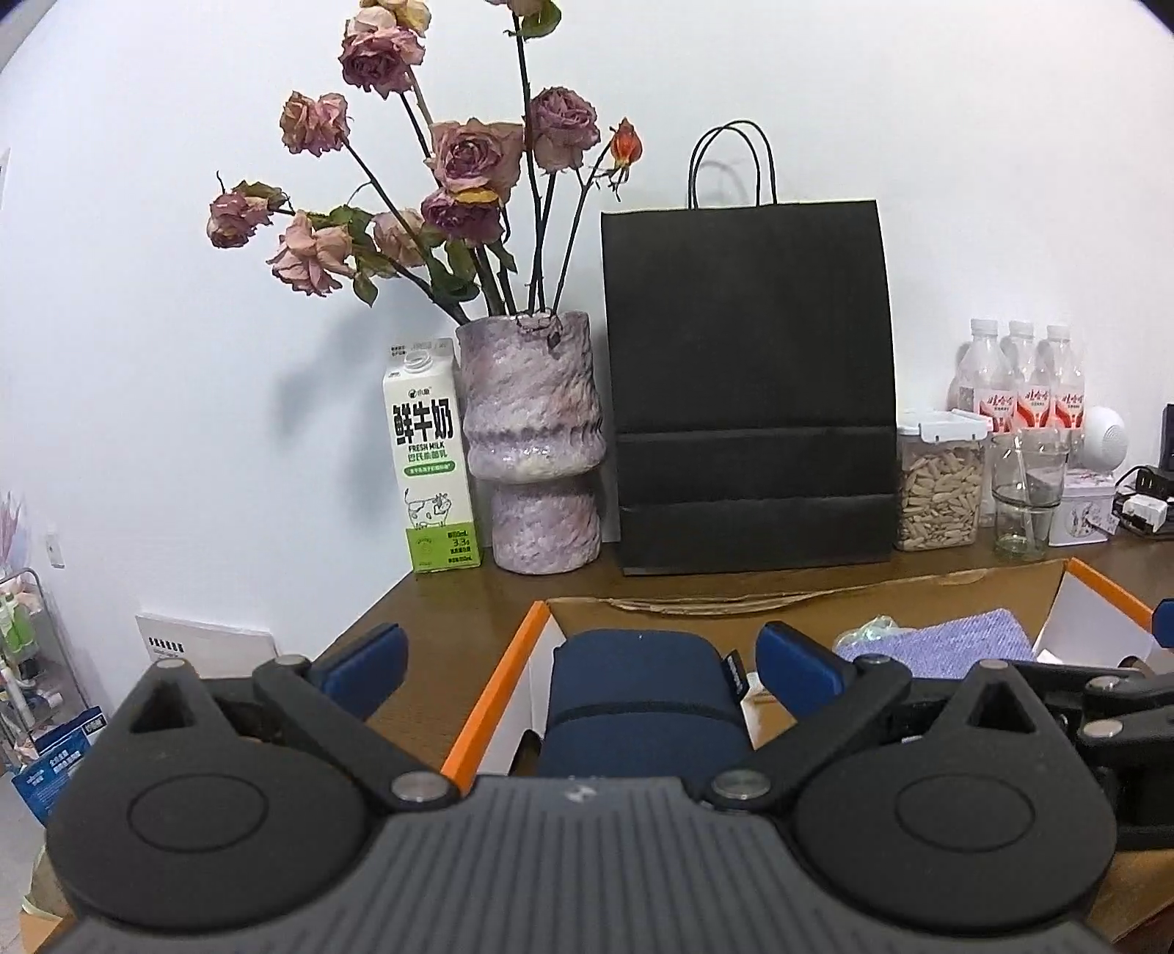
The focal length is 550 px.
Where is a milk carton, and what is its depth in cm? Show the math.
Pixel: (430, 461)
Edges: (415, 344), (444, 569)
Apparent size = √((444 - 415)² + (569 - 344)²) = 227 px
True size ≈ 23.8 cm
Distance = focal length · true size / apparent size = 550 · 23.8 / 227 = 57.7 cm
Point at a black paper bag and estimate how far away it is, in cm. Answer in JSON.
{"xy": [748, 388], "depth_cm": 46.0}
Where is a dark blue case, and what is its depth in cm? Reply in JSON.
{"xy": [646, 704], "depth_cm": 17.4}
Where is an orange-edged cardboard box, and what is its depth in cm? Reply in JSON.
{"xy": [499, 690], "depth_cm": 21.5}
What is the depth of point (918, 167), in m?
0.461
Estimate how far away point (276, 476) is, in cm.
69.6
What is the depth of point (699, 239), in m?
0.441
